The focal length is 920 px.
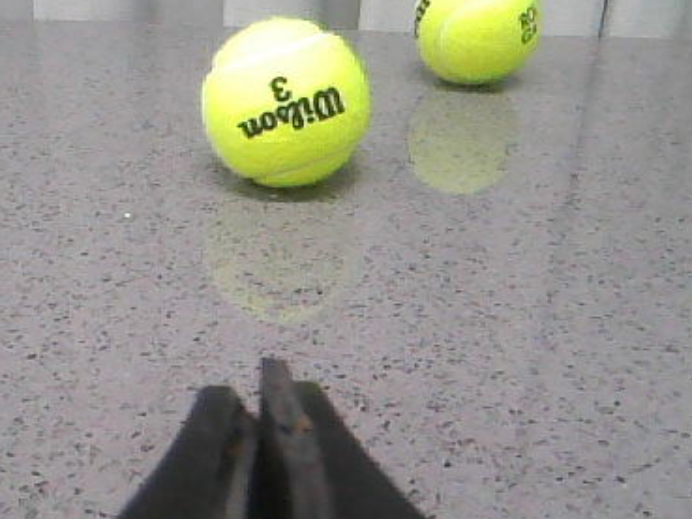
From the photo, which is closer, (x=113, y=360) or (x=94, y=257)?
(x=113, y=360)

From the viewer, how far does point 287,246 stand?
337mm

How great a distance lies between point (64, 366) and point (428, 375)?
105 mm

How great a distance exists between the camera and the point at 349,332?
11.26 inches

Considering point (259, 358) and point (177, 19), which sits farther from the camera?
point (177, 19)

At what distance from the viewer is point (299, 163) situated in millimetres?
363

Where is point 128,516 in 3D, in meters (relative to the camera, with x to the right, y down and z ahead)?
(-0.020, 0.024, 0.086)

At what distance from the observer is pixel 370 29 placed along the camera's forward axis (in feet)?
2.12

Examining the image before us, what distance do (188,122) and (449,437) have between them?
0.874 feet

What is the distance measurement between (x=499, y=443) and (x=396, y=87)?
0.32 meters

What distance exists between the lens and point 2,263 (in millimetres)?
316

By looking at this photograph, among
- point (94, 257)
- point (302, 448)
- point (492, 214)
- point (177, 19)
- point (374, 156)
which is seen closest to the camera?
point (302, 448)

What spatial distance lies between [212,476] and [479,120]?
0.40 m

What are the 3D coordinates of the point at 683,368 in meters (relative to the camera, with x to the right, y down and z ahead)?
(0.096, 0.031, 0.279)

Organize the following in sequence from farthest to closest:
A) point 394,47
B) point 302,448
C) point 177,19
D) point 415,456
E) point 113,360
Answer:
point 177,19 → point 394,47 → point 113,360 → point 415,456 → point 302,448

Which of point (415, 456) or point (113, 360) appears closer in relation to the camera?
point (415, 456)

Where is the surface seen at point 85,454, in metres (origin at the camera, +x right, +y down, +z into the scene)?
(-0.065, 0.049, 0.227)

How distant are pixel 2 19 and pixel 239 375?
0.49 meters

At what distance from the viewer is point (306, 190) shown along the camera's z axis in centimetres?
38.6

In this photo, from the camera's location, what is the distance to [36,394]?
0.814 feet

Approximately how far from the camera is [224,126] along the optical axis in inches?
14.11

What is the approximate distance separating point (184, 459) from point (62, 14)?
600 millimetres

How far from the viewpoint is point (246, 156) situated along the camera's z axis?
36.1 centimetres
